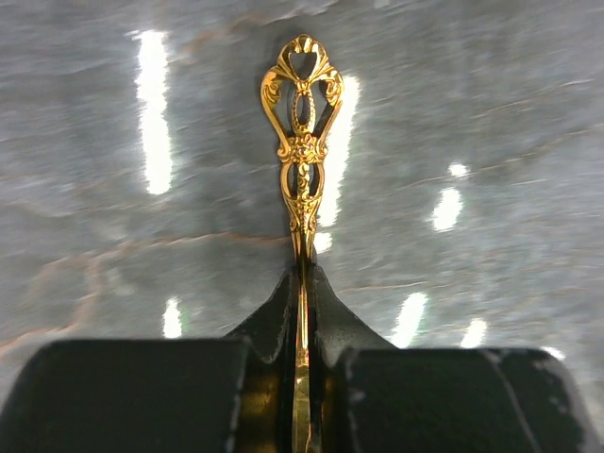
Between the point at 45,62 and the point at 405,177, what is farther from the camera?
the point at 405,177

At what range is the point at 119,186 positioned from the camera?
0.12 metres

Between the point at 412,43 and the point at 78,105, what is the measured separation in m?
0.10

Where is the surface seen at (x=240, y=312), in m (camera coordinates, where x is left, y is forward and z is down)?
(0.028, 0.156, 0.036)

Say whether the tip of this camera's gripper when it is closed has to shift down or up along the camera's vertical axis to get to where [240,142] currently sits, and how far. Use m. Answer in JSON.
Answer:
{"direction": "up", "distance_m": 0.047}

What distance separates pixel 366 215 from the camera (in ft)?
0.47

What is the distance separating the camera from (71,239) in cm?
12.6

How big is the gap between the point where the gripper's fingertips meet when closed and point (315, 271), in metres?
0.02

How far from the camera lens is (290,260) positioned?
0.15m

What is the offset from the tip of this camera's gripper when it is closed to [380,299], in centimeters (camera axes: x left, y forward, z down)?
(-3.5, 1.8, 1.4)

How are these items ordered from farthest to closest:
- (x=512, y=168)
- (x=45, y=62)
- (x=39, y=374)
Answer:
(x=512, y=168), (x=45, y=62), (x=39, y=374)

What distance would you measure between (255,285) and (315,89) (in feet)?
0.26

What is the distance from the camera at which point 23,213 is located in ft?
0.39

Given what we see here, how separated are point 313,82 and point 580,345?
22.3cm

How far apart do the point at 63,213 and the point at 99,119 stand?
35mm

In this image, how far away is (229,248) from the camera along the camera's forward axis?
13.9 cm

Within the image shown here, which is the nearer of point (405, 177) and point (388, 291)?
point (405, 177)

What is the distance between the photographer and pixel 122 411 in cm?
2.9

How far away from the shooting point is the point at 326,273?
0.15m

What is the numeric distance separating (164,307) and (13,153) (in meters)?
0.07

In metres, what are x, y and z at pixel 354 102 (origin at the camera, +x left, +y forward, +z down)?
(-0.016, 0.121, -0.041)

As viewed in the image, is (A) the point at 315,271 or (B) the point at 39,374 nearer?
(B) the point at 39,374

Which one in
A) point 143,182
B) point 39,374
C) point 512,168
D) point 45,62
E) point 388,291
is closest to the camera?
point 39,374

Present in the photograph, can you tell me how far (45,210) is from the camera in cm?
11.9

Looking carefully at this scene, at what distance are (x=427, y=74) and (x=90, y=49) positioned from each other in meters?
0.10

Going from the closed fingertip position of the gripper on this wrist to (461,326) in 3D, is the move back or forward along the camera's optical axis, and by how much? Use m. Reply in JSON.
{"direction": "forward", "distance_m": 0.038}

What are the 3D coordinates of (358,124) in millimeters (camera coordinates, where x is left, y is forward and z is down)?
(-17, 124, -35)
